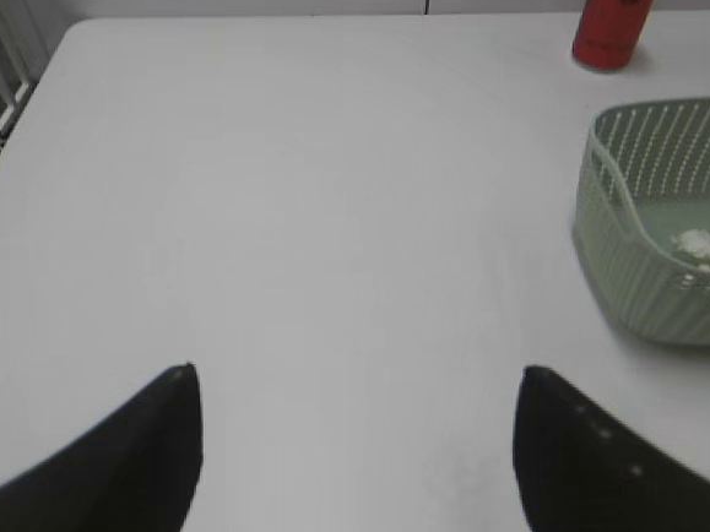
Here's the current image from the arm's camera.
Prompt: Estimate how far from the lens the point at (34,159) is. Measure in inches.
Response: 20.0 in

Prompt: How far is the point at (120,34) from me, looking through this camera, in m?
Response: 0.637 m

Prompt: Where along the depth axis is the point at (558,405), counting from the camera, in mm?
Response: 100 mm

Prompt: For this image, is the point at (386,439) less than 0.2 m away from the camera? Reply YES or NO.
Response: NO

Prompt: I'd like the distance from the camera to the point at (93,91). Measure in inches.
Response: 22.5 in

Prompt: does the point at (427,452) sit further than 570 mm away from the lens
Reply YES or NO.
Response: NO

